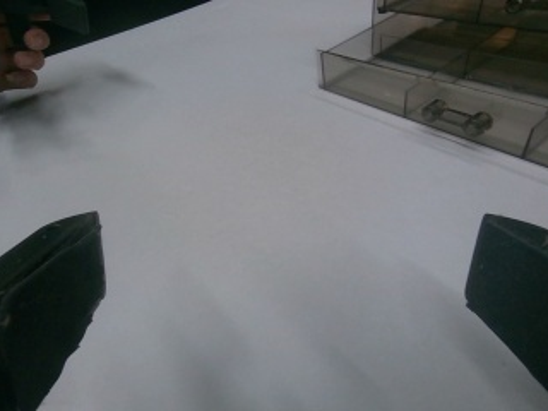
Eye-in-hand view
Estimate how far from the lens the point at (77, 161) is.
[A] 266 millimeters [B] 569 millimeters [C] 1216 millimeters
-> [A]
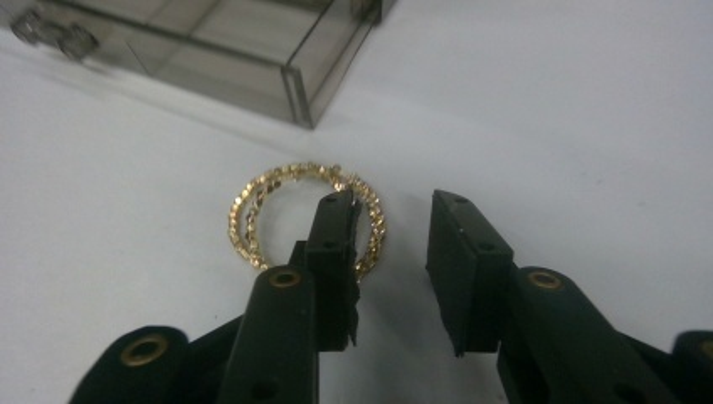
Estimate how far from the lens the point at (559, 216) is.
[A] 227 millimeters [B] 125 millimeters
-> [B]
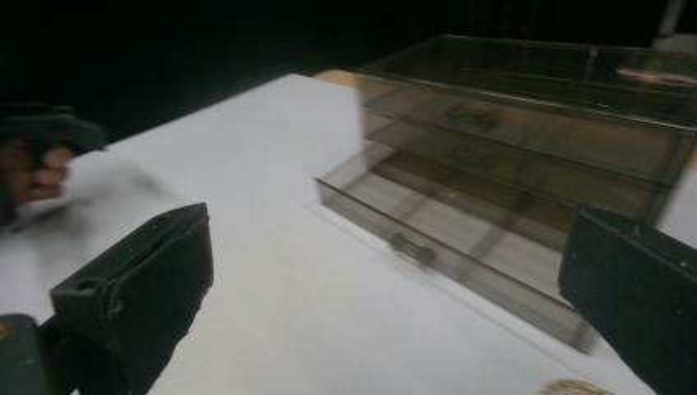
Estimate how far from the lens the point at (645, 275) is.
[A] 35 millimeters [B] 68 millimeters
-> [B]
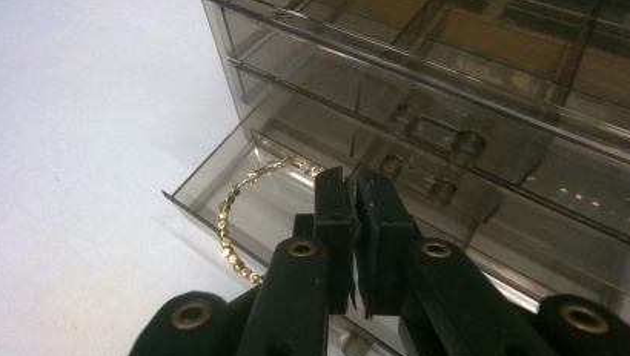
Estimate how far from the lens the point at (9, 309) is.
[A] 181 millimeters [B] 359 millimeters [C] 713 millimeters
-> [A]
